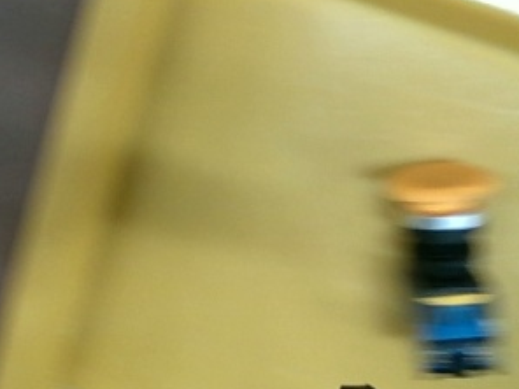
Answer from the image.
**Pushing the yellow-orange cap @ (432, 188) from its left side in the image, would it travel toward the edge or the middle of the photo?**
the edge

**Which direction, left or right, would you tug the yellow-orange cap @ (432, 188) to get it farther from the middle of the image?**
right

